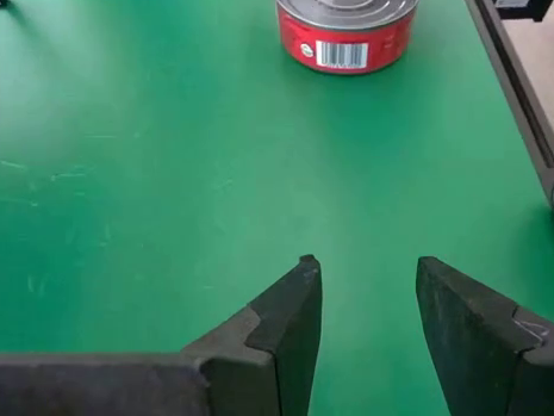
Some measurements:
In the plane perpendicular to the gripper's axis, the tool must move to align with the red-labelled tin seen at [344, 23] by 0.006 m to the left and 0.076 m up.
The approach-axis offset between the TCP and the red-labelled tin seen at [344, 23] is 0.127 m.
